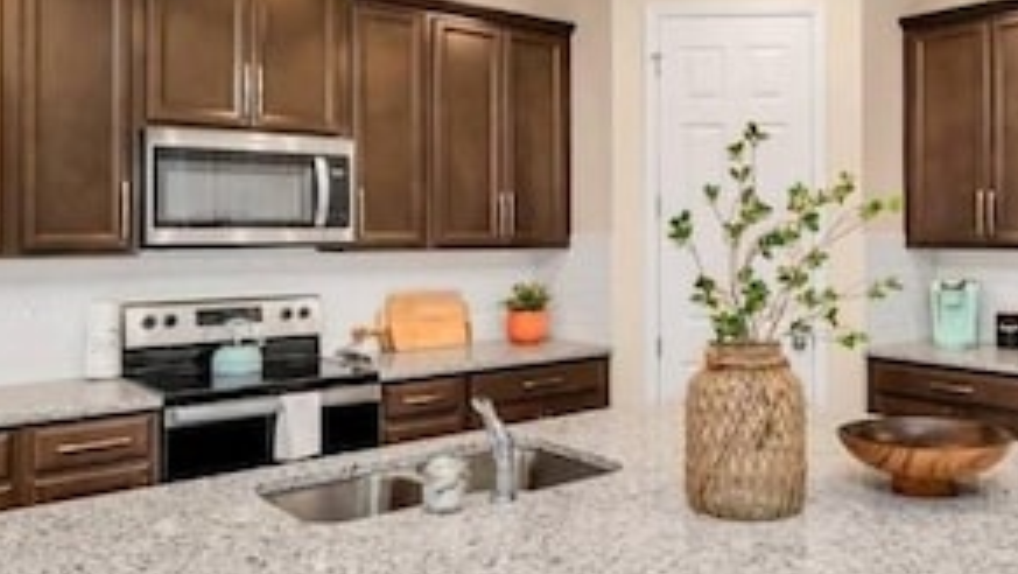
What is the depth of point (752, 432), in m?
1.767
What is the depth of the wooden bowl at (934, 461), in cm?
192.2
